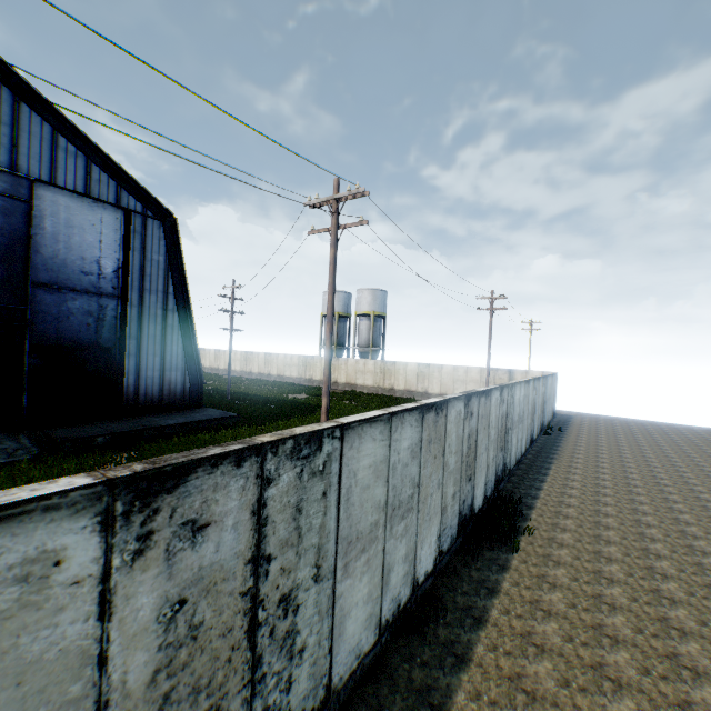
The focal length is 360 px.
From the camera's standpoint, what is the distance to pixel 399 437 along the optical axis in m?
5.52

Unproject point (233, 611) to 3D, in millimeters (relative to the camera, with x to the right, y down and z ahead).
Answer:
(-1045, 2200, 3055)

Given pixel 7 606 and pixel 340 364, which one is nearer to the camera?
pixel 7 606

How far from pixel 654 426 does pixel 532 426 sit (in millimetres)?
17751

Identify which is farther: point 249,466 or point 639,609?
point 639,609

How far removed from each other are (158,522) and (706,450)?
2841 cm

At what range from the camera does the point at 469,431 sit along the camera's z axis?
8.68m

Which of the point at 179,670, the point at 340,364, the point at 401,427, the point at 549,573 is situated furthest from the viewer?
the point at 340,364

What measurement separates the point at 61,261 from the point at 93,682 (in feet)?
62.7

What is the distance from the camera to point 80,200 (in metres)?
16.5

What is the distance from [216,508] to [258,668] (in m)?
1.77

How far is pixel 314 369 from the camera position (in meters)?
42.5

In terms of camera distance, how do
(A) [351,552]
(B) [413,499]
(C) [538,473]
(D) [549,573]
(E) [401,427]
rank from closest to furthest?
(A) [351,552]
(E) [401,427]
(B) [413,499]
(D) [549,573]
(C) [538,473]

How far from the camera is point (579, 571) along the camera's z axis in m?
7.97

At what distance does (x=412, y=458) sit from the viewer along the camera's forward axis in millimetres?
5980

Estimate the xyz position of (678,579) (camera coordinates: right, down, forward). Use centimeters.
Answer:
(715, 496, 788)

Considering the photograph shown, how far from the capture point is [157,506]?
8.08 feet

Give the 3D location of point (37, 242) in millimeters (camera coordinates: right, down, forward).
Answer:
(-13688, -4849, 15289)

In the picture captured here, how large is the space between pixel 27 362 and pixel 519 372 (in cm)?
3150

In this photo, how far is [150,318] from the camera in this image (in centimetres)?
1933

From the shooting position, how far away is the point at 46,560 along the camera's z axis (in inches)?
77.5

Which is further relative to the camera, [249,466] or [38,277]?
[38,277]

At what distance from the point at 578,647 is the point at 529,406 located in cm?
1198
